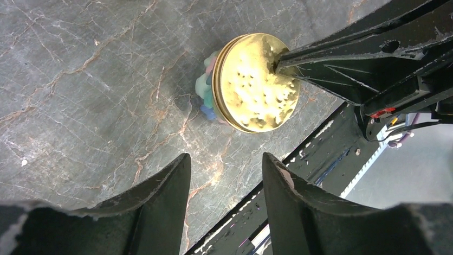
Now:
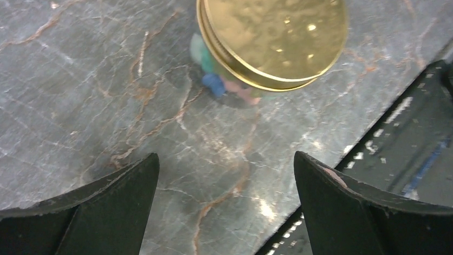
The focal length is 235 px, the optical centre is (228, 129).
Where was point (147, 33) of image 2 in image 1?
[163, 67]
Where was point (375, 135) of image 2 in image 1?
[306, 146]
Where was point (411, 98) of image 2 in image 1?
[332, 121]
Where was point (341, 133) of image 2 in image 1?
[284, 144]
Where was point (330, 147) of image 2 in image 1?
[276, 153]
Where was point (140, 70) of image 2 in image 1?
[157, 97]
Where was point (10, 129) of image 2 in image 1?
[66, 138]
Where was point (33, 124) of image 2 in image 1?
[82, 135]
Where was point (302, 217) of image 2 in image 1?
[252, 199]
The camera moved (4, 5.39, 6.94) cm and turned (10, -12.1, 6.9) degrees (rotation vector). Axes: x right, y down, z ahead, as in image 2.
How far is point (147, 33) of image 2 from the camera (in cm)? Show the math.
Match in image 1: (163, 67)
Lens distortion: small
Without the rotation = (163, 67) rotated by (-10, 12.1, -6.9) degrees = (211, 116)
Shift in y = 116 - 33 = 83 px
Pixels from centre = 116 - 129 = -13 px
Depth = (focal length × move down - pixels from centre × move ahead) / shift = (235 × 5.39 - (-13) × 6.94) / 83 = (1266.65 - (-90.22)) / 83 = 1356.87 / 83 = 16.3 cm
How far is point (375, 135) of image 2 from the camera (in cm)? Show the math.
Match in image 1: (306, 146)
Lens distortion: small
Without the rotation = (306, 146) rotated by (-10, 12.1, -6.9) degrees = (374, 178)
Shift in y = 178 - 135 = 43 px
Pixels from centre = 178 - 129 = 49 px
Depth = (focal length × move down - pixels from centre × move ahead) / shift = (235 × 5.39 - 49 × 6.94) / 43 = (1266.65 - 340.06) / 43 = 926.59 / 43 = 21.5 cm
